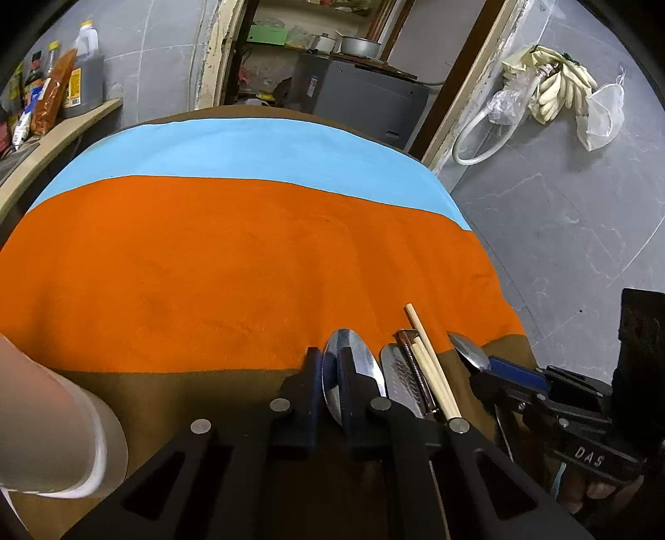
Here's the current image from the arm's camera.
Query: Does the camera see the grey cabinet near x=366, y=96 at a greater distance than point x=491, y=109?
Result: Yep
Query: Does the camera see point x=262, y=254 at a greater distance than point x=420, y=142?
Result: Nope
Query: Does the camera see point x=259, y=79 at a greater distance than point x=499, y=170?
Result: Yep
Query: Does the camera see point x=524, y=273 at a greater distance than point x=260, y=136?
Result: Yep
